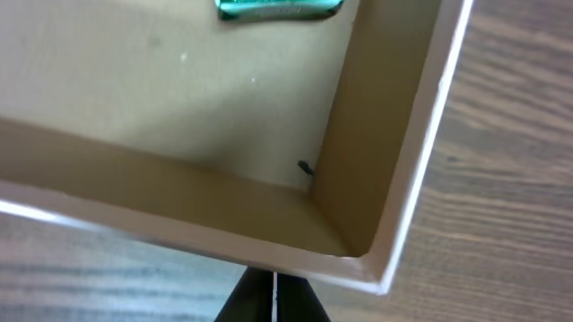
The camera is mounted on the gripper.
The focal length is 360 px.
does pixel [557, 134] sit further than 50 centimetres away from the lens nope
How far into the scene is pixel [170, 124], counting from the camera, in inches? It's roughly 6.8 inches from the lens.
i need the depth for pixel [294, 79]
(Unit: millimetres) I'd estimate 176 millimetres.
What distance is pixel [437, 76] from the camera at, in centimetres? 8.3 centimetres from the camera.
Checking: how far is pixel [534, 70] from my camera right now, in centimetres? 18.8 centimetres.
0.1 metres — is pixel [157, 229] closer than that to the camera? yep
